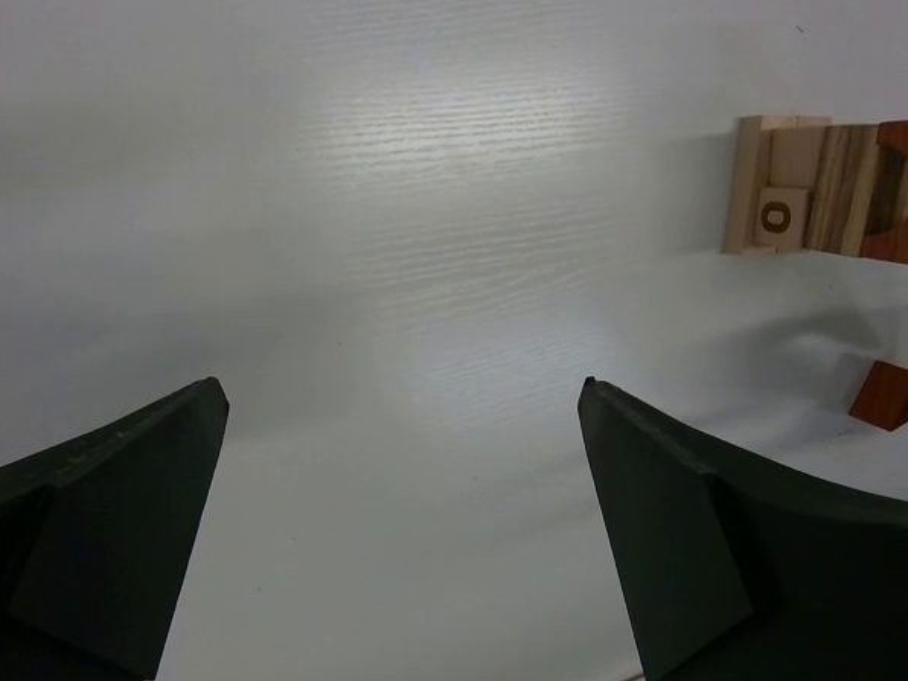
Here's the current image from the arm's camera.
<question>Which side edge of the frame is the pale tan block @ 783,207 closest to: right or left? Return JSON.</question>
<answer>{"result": "right"}</answer>
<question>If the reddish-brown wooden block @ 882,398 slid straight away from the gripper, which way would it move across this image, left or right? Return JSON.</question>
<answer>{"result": "right"}</answer>
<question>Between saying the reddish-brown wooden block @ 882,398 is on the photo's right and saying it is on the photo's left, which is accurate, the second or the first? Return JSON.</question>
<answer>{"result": "the first"}</answer>
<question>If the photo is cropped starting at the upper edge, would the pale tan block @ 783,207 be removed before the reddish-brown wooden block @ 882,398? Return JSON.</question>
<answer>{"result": "yes"}</answer>
